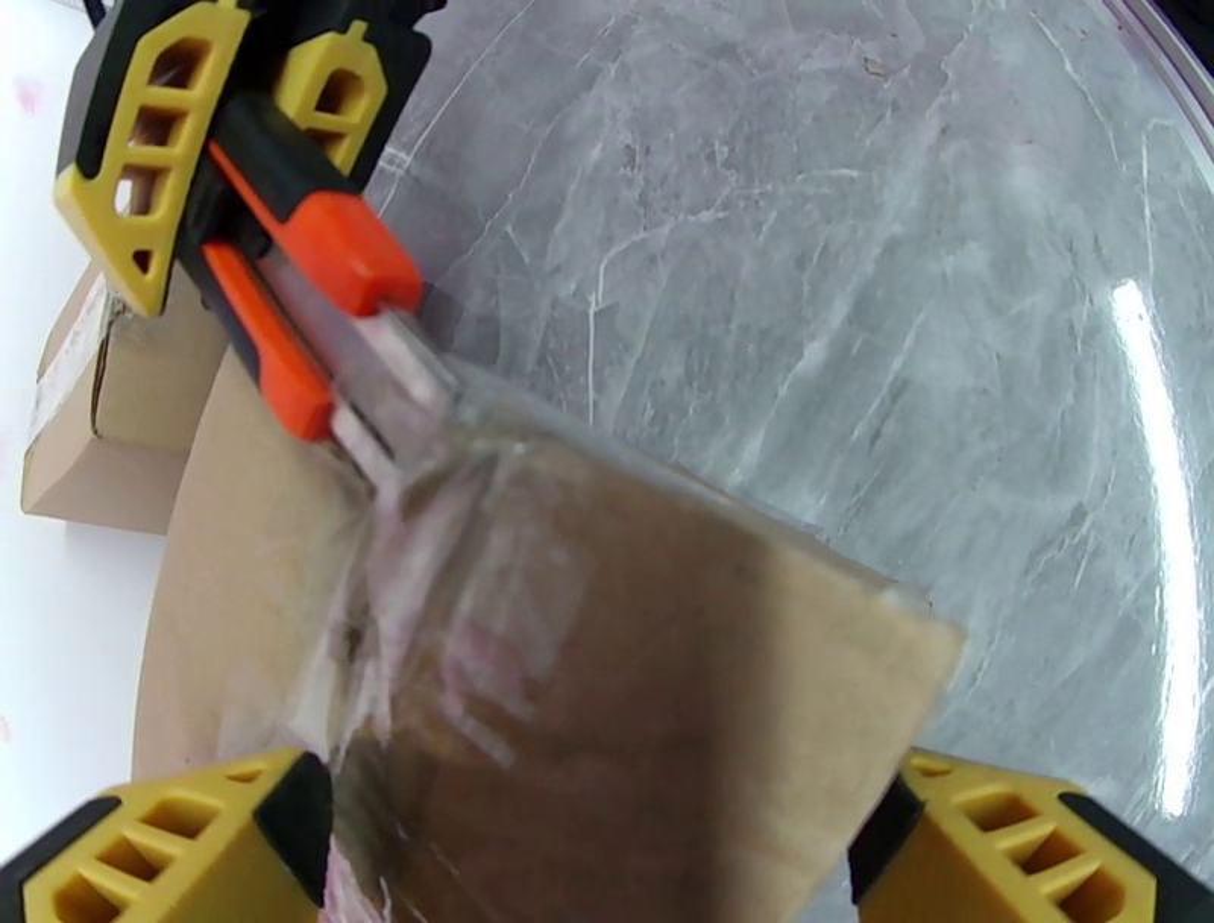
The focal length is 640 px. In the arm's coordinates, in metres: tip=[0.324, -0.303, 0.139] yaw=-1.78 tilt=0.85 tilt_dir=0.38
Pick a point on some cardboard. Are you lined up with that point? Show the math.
Cardboard: at (730, 697)
Where the gripper would land if lowered vertically: (607, 789)
Error right in the image ≈ 0.027 m
Error up in the image ≈ 0.019 m
Image right, in the arm's axes = (cos(yaw), sin(yaw)) = (cos(-1.78), sin(-1.78)) = (-0.208, -0.978)
Image up, in the arm's axes = (-sin(yaw), cos(yaw)) = (0.978, -0.208)
Move = error right × image right + error up × image up = 0.027 × (-0.208, -0.978) + 0.019 × (0.978, -0.208) = (0.013, -0.030) m
New position = tip + move = (0.324, -0.303) + (0.013, -0.030) = (0.337, -0.333) m
Length of the move = √(0.013² + (-0.030)²) = 0.033 m
Lined up (within 0.02 m)? 0.033 ≥ 0.02, so no
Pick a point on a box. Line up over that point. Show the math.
Box: at (123, 380)
Where the gripper would land if lowered vertically: (607, 789)
Error right in the image ≈ -0.186 m
Error up in the image ≈ 0.100 m
Image right, in the arm's axes = (cos(yaw), sin(yaw)) = (cos(-1.78), sin(-1.78)) = (-0.208, -0.978)
Image up, in the arm's axes = (-sin(yaw), cos(yaw)) = (0.978, -0.208)
Move = error right × image right + error up × image up = -0.186 × (-0.208, -0.978) + 0.100 × (0.978, -0.208) = (0.136, 0.161) m
New position = tip + move = (0.324, -0.303) + (0.136, 0.161) = (0.460, -0.142) m
Length of the move = √(0.136² + 0.161²) = 0.211 m
Already lined up (within 0.02 m)? 0.211 ≥ 0.02, so no
